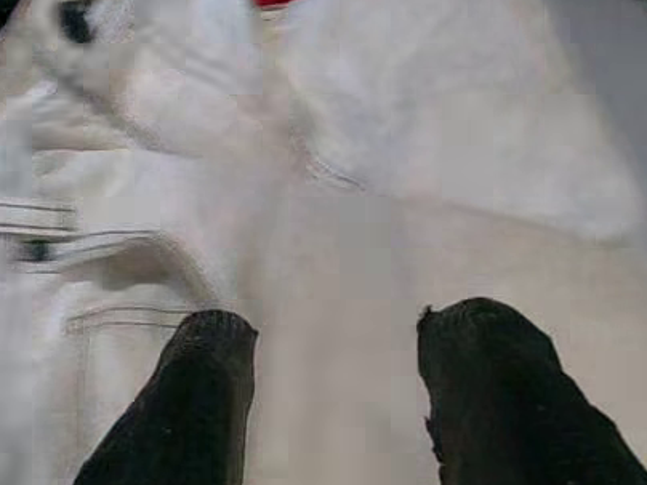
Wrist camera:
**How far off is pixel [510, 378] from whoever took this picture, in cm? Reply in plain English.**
Seen from the camera, pixel [510, 378] lies at a depth of 7.8 centimetres.

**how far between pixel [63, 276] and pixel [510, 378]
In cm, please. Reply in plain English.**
The distance separating pixel [63, 276] and pixel [510, 378] is roughly 22.4 centimetres.

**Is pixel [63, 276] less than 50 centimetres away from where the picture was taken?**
yes

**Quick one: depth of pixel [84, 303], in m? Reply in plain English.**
The range from the camera to pixel [84, 303] is 0.258 metres.

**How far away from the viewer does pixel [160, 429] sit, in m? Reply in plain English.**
The distance from the camera to pixel [160, 429] is 0.067 metres.

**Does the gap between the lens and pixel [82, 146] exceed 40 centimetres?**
no

